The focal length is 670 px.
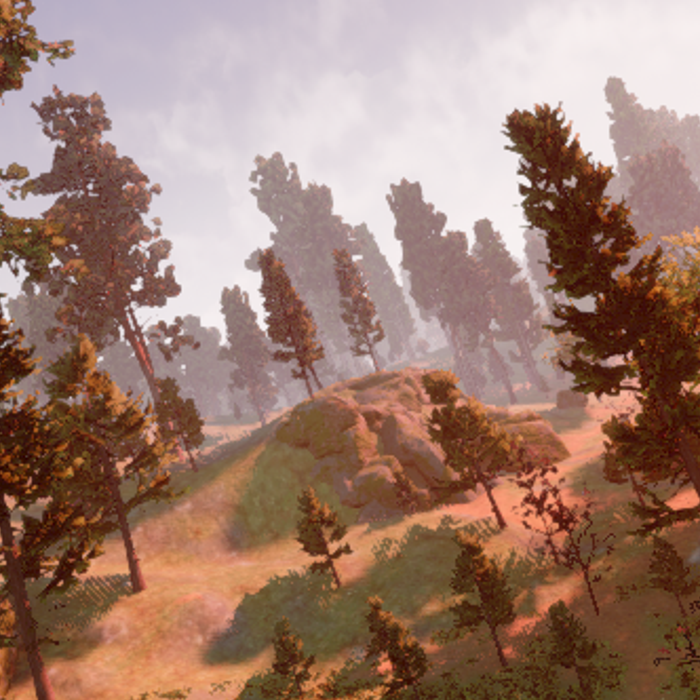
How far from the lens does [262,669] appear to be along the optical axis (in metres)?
37.6

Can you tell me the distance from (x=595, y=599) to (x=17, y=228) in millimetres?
40528

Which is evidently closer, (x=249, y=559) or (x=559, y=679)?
(x=559, y=679)

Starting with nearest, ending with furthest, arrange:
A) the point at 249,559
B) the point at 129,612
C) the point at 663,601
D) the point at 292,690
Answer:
the point at 663,601
the point at 292,690
the point at 129,612
the point at 249,559

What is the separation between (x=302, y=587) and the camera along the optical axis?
144 ft

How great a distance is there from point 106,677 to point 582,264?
103 feet

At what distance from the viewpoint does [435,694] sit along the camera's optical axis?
3060cm

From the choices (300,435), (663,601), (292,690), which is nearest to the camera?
(663,601)

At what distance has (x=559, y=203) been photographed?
29560 mm

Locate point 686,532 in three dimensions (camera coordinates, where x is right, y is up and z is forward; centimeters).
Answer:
(1897, -1009, 3700)

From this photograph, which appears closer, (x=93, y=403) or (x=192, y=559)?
(x=93, y=403)

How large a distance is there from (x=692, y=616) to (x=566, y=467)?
90.7 feet

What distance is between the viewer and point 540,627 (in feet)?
114

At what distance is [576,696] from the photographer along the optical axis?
27927 mm

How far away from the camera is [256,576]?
4601 cm

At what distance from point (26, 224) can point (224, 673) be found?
95.6 ft

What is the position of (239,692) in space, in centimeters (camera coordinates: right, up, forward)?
(-512, -1658, 3548)

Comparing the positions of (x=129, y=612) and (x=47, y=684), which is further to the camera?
(x=129, y=612)

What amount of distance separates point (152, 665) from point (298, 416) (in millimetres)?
24846

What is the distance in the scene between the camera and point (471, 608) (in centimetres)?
3208

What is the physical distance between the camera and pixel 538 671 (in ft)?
101

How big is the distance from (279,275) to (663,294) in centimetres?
4575

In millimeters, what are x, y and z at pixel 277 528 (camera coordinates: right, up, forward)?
(-5215, -13469, 54420)
